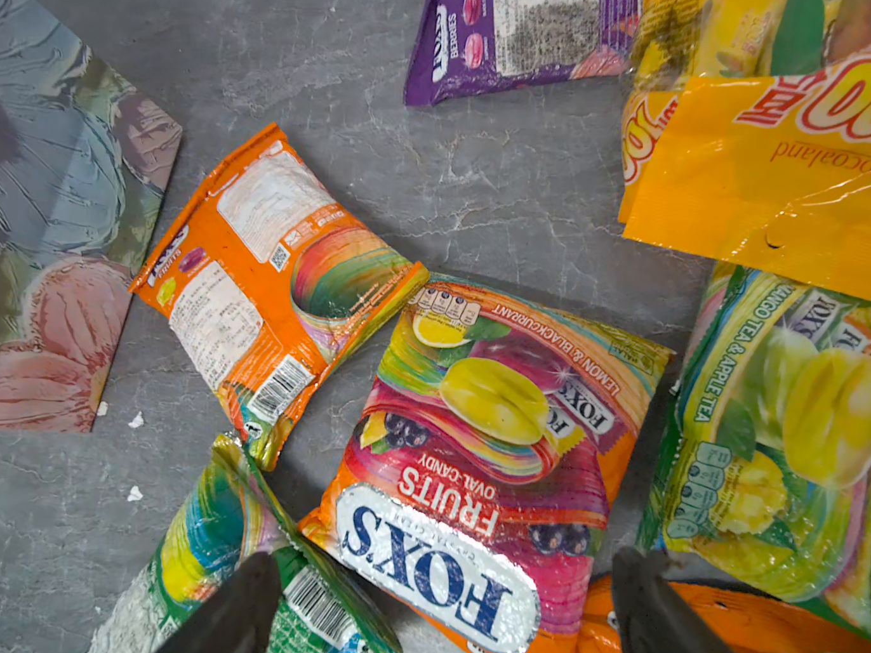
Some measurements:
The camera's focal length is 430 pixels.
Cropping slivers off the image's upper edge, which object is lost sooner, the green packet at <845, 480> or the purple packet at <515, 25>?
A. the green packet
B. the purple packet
B. the purple packet

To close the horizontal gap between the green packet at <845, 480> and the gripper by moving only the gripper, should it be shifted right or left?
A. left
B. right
B. right

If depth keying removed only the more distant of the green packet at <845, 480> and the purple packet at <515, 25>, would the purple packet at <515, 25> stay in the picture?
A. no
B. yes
A. no

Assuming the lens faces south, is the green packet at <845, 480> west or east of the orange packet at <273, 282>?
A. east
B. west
B. west

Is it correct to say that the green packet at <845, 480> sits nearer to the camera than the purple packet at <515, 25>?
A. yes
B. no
A. yes

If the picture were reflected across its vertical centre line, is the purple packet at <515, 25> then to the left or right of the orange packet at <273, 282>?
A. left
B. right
A. left

